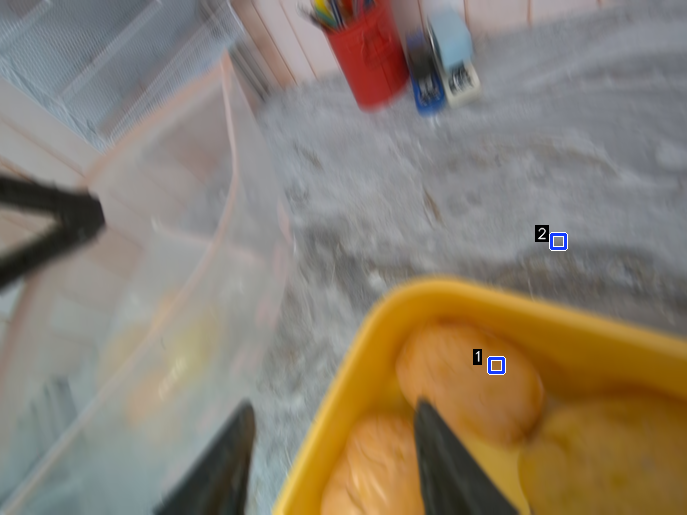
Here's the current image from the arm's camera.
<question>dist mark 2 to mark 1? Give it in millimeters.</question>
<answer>131mm.</answer>
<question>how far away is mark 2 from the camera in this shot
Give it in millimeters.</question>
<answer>239mm.</answer>
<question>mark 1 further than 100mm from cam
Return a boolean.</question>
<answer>True</answer>
